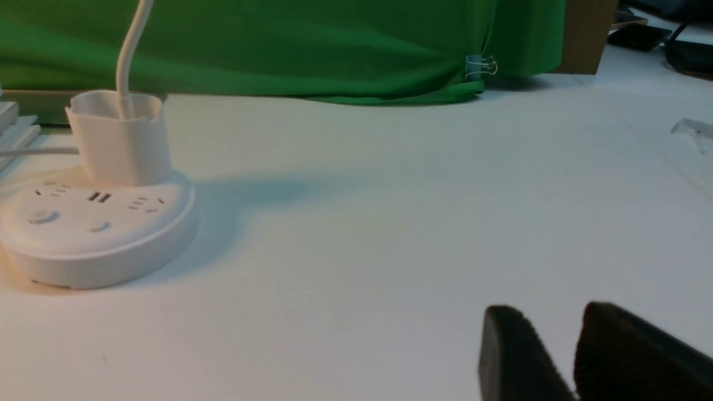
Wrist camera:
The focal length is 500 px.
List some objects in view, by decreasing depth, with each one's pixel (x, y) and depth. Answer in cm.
black cable: [673, 56], 80.6 cm
brown cardboard box: [588, 23], 70.7 cm
green cloth: [356, 52], 60.5 cm
white desk lamp: [121, 216], 35.5 cm

